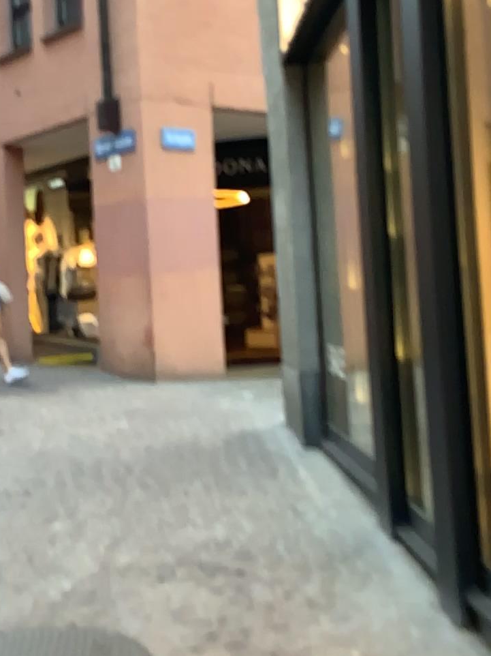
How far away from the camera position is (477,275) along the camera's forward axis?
3221 mm

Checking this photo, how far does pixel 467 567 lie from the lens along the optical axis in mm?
3399

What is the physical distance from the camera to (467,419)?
339cm

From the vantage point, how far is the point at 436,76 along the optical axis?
3.44 m

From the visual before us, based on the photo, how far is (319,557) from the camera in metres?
4.19

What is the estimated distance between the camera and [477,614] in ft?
10.6

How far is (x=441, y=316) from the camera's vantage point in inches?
136

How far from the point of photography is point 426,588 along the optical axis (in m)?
3.74
